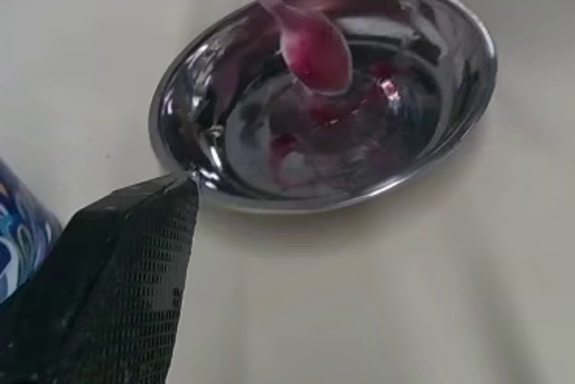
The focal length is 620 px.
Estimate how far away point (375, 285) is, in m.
0.20
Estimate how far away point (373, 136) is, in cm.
24.0
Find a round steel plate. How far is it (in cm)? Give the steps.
Position in the image: (470, 55)
Edge pixels: (159, 162), (487, 30)
Size in pixels = √((487 − 159)² + (162 − 30)²) = 354 px
Actual size ≈ 13.1 cm
Distance = focal length × actual size ÷ size in pixels = 620 × 13.1 ÷ 354 = 22.9 cm
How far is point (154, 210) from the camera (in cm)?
8.3
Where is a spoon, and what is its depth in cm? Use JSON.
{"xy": [310, 48], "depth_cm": 24.2}
